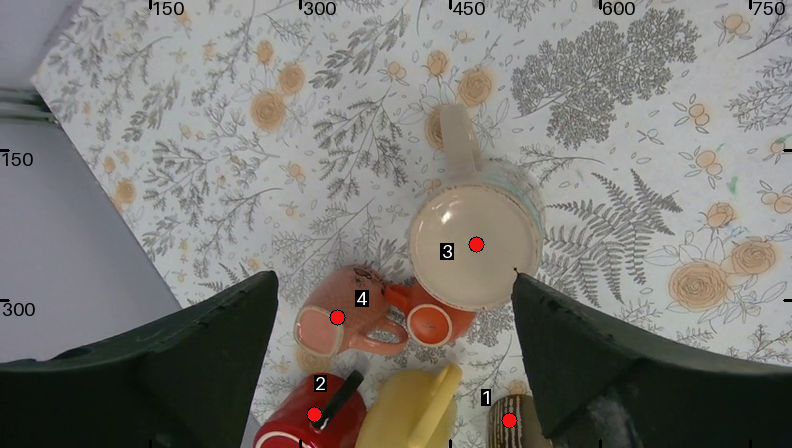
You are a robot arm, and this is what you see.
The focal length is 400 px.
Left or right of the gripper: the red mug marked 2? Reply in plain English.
It's left for the red mug marked 2.

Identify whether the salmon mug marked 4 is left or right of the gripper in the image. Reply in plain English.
Left.

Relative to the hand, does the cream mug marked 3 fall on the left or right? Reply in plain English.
Right for the cream mug marked 3.

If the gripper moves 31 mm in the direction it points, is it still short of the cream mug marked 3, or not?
Yep.

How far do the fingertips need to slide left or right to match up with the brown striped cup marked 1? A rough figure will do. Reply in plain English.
Approximately 98 mm to the right.

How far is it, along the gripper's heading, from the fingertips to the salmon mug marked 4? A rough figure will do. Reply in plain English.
Close to 68 mm.

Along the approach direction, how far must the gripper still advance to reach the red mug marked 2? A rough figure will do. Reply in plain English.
About 23 mm along the axis.

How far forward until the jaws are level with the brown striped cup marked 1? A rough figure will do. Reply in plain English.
Approx. 12 mm.

